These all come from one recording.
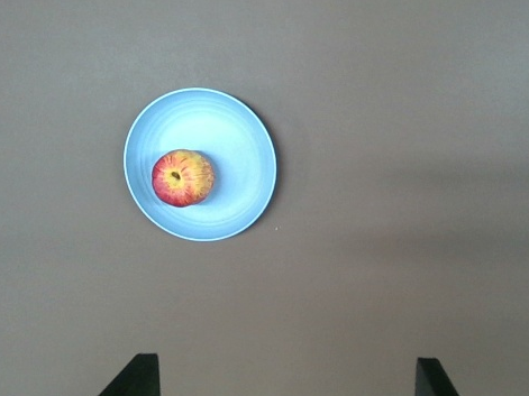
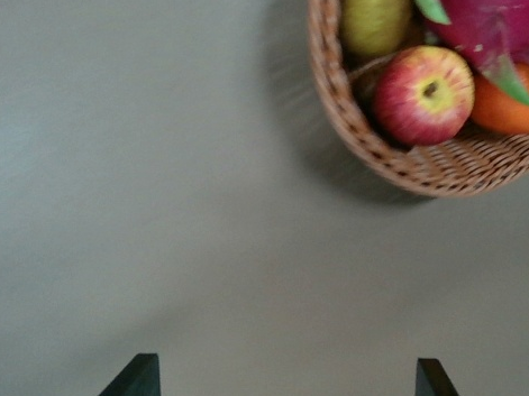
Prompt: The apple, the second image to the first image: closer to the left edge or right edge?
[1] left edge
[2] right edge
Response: 1

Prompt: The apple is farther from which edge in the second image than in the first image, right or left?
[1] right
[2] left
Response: 2

